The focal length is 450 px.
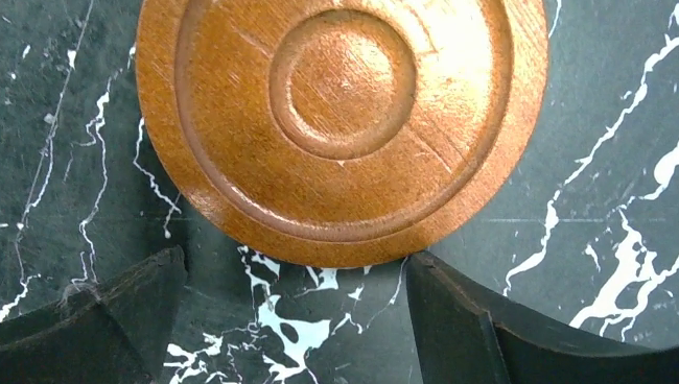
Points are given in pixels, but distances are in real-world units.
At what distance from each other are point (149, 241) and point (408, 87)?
0.095 metres

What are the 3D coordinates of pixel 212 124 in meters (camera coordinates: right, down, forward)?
(-0.036, -0.019, 0.126)

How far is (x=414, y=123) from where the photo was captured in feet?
0.429

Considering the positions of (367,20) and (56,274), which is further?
(56,274)

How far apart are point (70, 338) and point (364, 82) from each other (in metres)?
0.093

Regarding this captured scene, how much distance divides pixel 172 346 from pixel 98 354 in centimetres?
8.0

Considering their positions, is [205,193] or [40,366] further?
[205,193]

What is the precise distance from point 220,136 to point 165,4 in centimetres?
3.6

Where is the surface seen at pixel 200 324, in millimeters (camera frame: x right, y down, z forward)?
(-50, 48, 159)

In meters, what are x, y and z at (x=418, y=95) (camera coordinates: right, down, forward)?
(0.022, -0.027, 0.128)

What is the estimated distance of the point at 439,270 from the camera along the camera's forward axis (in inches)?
4.67

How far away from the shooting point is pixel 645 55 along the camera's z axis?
0.136 meters

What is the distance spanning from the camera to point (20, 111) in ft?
0.421

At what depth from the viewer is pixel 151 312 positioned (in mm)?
116

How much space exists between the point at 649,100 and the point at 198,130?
134 mm

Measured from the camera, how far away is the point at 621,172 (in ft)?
0.487

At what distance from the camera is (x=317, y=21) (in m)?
0.119

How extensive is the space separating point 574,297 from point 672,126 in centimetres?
6.4

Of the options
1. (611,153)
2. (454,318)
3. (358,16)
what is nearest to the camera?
(454,318)

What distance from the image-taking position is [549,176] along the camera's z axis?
14.7 centimetres

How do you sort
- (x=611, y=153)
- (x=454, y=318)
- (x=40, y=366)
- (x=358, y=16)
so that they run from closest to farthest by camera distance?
(x=40, y=366)
(x=454, y=318)
(x=358, y=16)
(x=611, y=153)

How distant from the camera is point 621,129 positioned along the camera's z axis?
0.143 m

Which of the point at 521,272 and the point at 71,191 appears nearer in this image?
the point at 71,191
